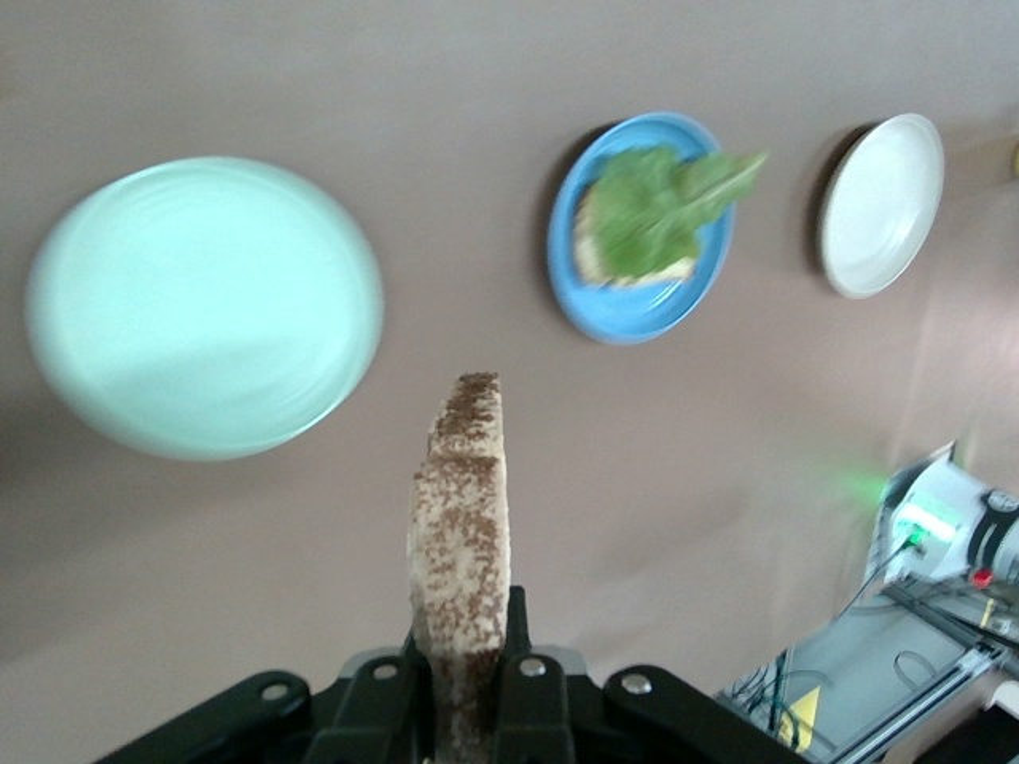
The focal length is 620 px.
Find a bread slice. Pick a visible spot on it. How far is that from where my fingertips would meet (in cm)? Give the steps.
Where the fingertips would meet: at (475, 621), depth ~ 16.4 cm
Bread slice: at (457, 537), depth ~ 12.6 cm
Ahead = object depth - fingertip depth = 12.6 - 16.4 = -3.8 cm
Right of the fingertips ~ -0.1 cm
Down from the fingertips ~ -3.2 cm
Straight-line distance = sqrt(ahead**2 + right**2 + down**2) = sqrt((-3.8)**2 + (-0.1)**2 + (-3.2)**2) = 5.0 cm
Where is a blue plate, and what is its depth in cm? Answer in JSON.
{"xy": [610, 314], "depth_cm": 58.0}
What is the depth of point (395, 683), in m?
0.113
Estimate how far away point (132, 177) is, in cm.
36.1
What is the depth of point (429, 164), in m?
0.461
